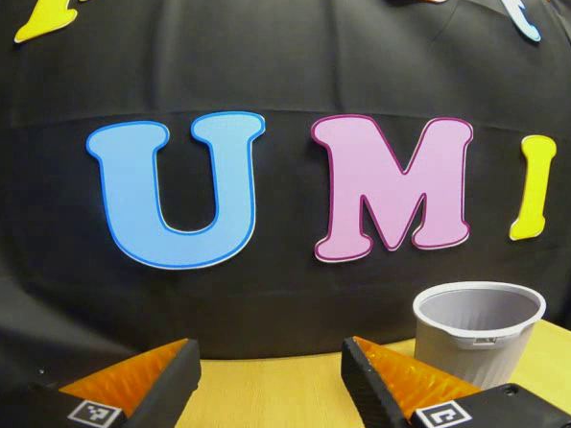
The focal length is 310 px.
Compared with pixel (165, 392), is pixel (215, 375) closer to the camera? no
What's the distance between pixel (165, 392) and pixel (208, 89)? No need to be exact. That's roughly 50 cm.
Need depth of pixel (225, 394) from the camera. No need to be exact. Around 53 cm.
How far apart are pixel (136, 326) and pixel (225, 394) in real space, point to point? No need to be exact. Straight line: 25 cm.
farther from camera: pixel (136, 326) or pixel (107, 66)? Pixel (136, 326).
